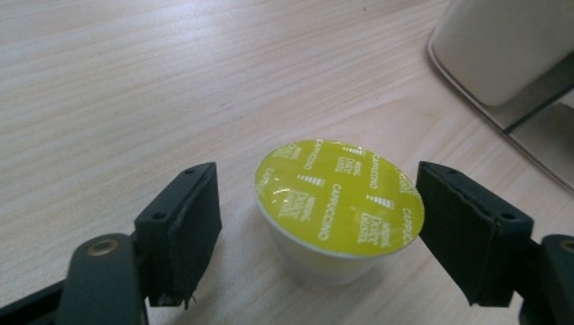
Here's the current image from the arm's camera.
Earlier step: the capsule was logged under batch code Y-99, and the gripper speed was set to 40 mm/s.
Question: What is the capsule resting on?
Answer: A light wood-grain surface

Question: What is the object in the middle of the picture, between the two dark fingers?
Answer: It is a cappuccino capsule with a yellow-green lid.

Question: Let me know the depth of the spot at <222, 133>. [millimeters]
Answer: 135 mm.

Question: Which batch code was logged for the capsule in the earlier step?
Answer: The capsule was logged under batch code Y-99.

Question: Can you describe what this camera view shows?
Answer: A small white capsule with a yellow-green printed lid stands on a light wood-grain surface between two black gripper fingers. Part of a grey, metallic-looking object is visible in the upper right corner.

